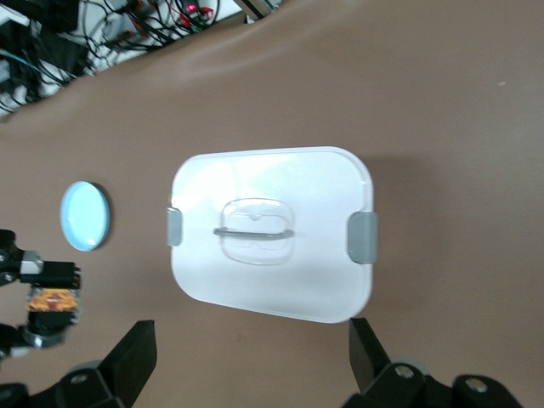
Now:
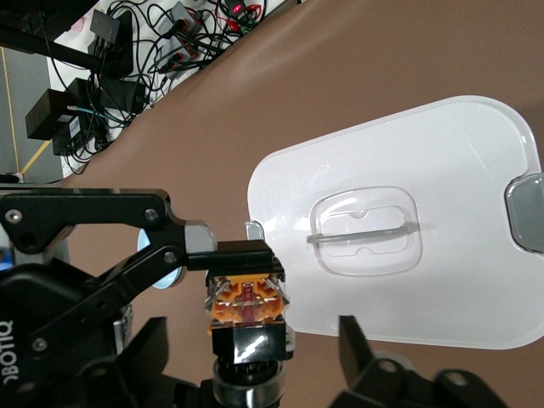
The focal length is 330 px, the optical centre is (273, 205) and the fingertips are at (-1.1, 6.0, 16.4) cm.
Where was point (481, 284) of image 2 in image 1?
[324, 279]
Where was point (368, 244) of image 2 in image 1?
[258, 241]
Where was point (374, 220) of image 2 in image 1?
[265, 224]
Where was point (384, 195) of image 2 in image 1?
[275, 207]
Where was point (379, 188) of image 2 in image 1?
[272, 201]
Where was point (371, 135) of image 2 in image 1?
[272, 160]
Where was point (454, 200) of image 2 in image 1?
[317, 219]
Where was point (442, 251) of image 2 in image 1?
[305, 253]
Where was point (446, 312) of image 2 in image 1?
[300, 296]
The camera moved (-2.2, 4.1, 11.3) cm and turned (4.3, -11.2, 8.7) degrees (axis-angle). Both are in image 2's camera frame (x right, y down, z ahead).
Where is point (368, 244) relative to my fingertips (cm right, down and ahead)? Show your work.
In image 1: (258, 241)
Lens distortion: small
Corrected for the turn = (258, 241) rotated by (-4.3, 11.2, -8.7) degrees = (331, 264)
Shift in x = 331 − 368 = -37 px
Pixels from centre = 331 − 273 = 58 px
Depth = (focal length × move right − pixels from centre × move ahead) ÷ shift = (330 × (-2.2) − 58 × 11.3) ÷ (-37) = (-726 − 655.4) ÷ (-37) = -1381.4 ÷ (-37) = 37.3 cm
Right of the camera = (x − centre x) × depth ÷ focal length = (368 − 273) × 37.3 ÷ 330 = 10.7 cm
Down from the camera = (y − centre y) × depth ÷ focal length = (244 − 205) × 37.3 ÷ 330 = 4.4 cm
From the fingertips = (right, down, depth) − fingertips = (10.7, 4.4, 37.3) − (-1.1, 6.0, 16.4) = (11.8, -1.6, 20.9) cm
Is that point where the fingertips would close? no
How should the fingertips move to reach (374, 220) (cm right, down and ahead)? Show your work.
In image 1: (265, 224)
Lens distortion: small
Corrected for the turn = (265, 224) rotated by (-4.3, 11.2, -8.7) degrees = (335, 246)
Shift in x = 335 − 374 = -39 px
Pixels from centre = 335 − 273 = 62 px
Depth = (focal length × move right − pixels from centre × move ahead) ÷ shift = (330 × (-2.2) − 62 × 11.3) ÷ (-39) = (-726 − 700.6) ÷ (-39) = -1426.6 ÷ (-39) = 36.6 cm
Right of the camera = (x − centre x) × depth ÷ focal length = (374 − 273) × 36.6 ÷ 330 = 11.2 cm
Down from the camera = (y − centre y) × depth ÷ focal length = (220 − 205) × 36.6 ÷ 330 = 1.7 cm
From the fingertips = (right, down, depth) − fingertips = (11.2, 1.7, 36.6) − (-1.1, 6.0, 16.4) = (12.3, -4.3, 20.2) cm
Is that point where the fingertips would close? no
